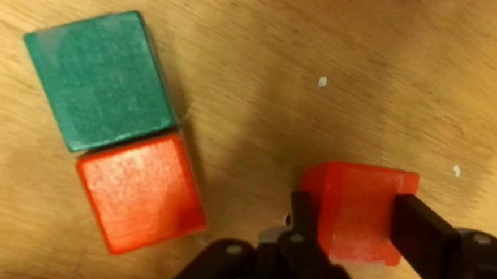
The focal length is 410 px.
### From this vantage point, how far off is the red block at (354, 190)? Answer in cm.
15.8 centimeters

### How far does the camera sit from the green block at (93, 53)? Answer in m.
0.136 meters

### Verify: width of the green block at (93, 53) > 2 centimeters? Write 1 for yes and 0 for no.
1

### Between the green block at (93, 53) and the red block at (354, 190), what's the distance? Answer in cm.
10.2 centimeters

